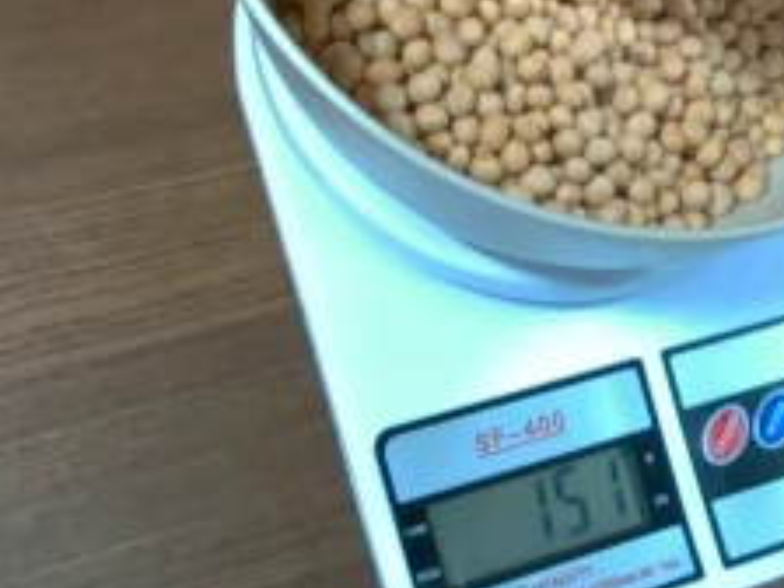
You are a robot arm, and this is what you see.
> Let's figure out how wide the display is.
Roughly 2.1 cm
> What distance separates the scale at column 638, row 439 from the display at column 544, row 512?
Roughly 2.9 cm
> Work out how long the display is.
Roughly 5.0 cm
